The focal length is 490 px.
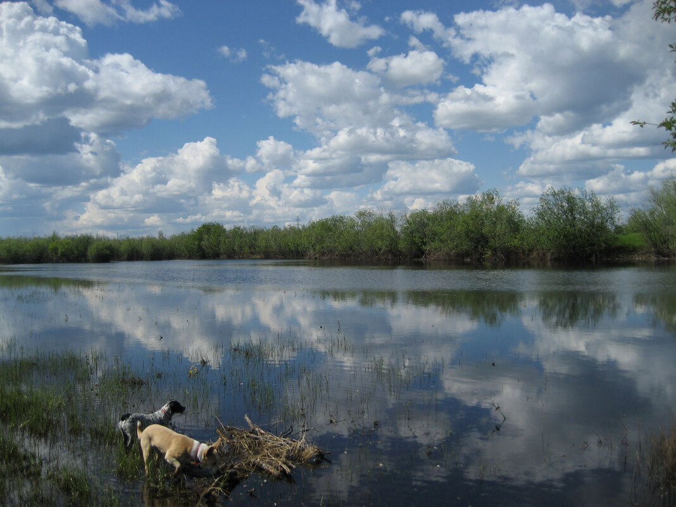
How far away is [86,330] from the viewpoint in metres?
20.9

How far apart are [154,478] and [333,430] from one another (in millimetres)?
3412

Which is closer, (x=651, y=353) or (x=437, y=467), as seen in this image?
(x=437, y=467)

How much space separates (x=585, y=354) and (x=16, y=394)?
52.0 feet

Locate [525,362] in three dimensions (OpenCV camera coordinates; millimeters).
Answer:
(5607, 3264, 14664)

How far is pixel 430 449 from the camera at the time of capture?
28.6 feet

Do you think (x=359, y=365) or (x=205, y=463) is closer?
(x=205, y=463)

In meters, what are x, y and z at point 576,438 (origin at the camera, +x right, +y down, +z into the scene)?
(4.46, 3.46, 9.15)

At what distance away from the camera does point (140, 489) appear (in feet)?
24.5

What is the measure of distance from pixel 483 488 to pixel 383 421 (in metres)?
2.90

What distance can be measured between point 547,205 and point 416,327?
66.1 meters

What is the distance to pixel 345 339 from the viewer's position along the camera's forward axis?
18.0 meters

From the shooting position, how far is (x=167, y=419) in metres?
8.80

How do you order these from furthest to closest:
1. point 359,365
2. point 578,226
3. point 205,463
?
point 578,226, point 359,365, point 205,463

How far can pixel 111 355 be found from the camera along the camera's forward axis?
16141 mm

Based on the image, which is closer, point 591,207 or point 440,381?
point 440,381

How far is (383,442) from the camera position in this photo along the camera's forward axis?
354 inches

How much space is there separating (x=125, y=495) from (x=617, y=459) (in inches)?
313

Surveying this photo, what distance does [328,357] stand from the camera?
1530 centimetres

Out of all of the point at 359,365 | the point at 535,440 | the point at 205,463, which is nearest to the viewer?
the point at 205,463

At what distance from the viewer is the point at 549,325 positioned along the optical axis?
67.6 ft

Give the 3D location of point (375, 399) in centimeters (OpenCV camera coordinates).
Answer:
(86, 339, 1133)

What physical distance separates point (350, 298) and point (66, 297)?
19431mm
